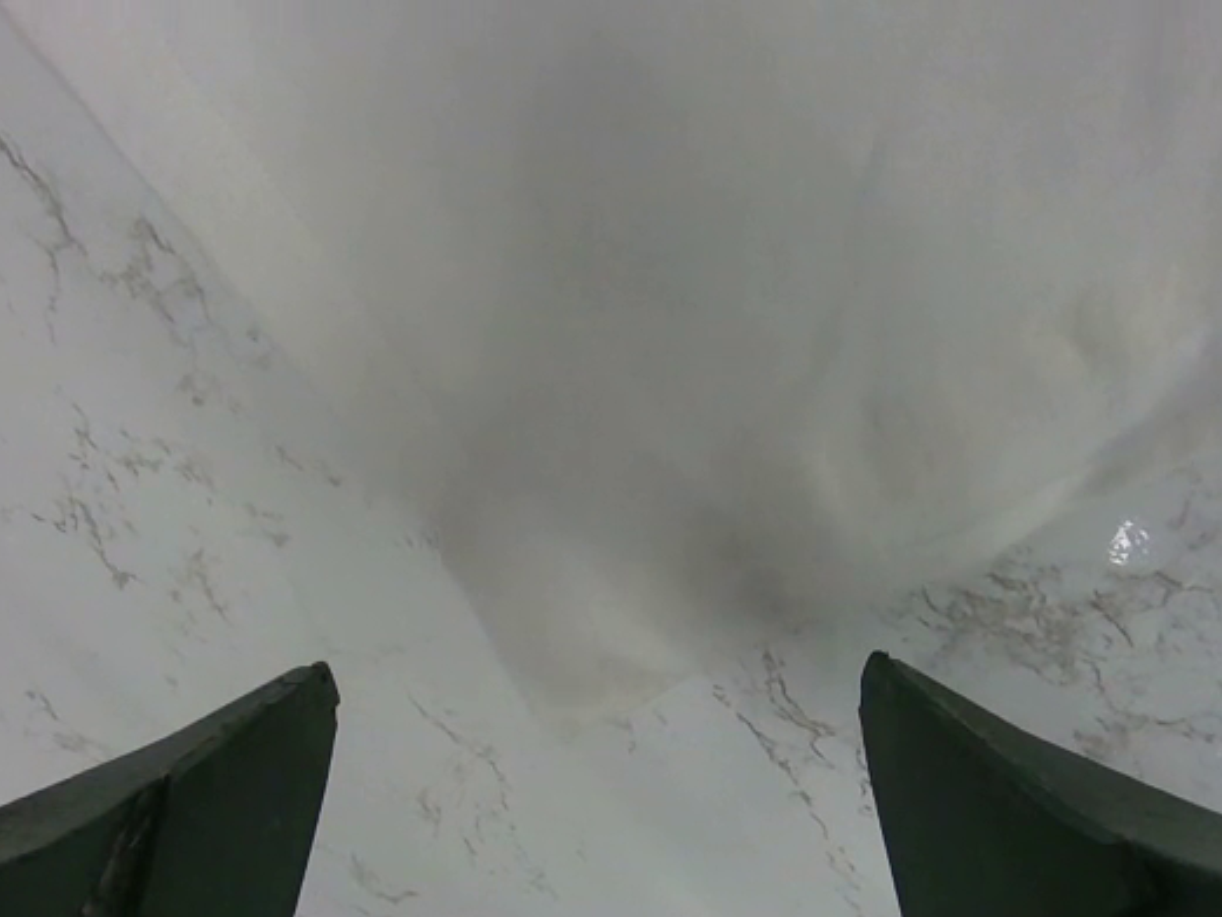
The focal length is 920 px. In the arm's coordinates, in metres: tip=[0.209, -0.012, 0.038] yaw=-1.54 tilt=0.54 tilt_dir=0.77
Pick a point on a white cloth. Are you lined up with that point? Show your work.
White cloth: at (728, 315)
Spot straight below the gripper: (654, 596)
Gap right in the picture ~ 0.012 m
Gap up in the picture ~ 0.054 m
Picture right, in the arm's axes = (cos(yaw), sin(yaw)) = (cos(-1.54), sin(-1.54)) = (0.031, -1.000)
Picture up, in the arm's axes = (-sin(yaw), cos(yaw)) = (1.000, 0.031)
Move = gap right * picture right + gap up * picture up = 0.012 * (0.031, -1.000) + 0.054 * (1.000, 0.031) = (0.054, -0.010) m
Goal = tip + move = (0.209, -0.012) + (0.054, -0.010) = (0.263, -0.022) m
Distance to move = sqrt(0.054**2 + (-0.010)**2) = 0.055 m
Lined up (within 0.02 m)? 0.055 >= 0.02, so no
